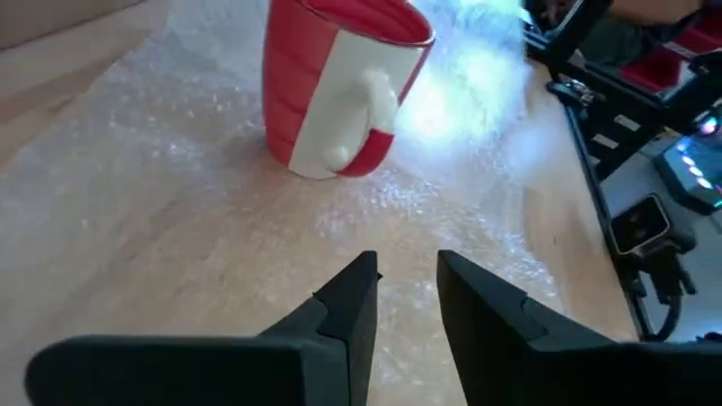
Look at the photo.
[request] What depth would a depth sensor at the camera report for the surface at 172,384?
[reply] 1.5 inches
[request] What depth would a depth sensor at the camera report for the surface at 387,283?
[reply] 8.1 inches
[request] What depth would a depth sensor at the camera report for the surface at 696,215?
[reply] 85.5 inches
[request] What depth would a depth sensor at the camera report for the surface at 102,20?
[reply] 10.8 inches
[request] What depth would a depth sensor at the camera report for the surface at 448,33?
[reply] 22.1 inches
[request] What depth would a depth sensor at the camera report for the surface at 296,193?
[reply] 8.9 inches
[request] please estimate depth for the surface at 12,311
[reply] 5.3 inches
